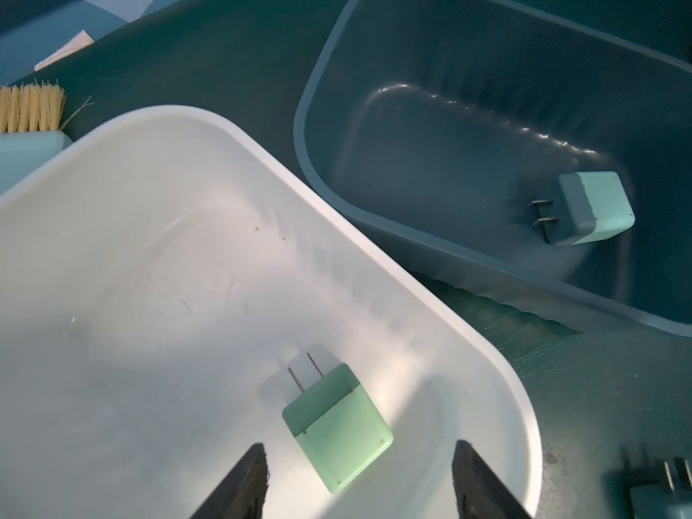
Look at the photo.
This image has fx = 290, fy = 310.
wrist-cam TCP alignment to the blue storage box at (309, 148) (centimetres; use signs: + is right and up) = [-2, 8]
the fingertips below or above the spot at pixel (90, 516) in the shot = above
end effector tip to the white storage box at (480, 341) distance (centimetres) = 6
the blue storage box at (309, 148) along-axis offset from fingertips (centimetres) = 9
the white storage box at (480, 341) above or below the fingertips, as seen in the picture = above
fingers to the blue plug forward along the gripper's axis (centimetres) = 12
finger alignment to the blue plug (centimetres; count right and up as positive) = [15, 4]
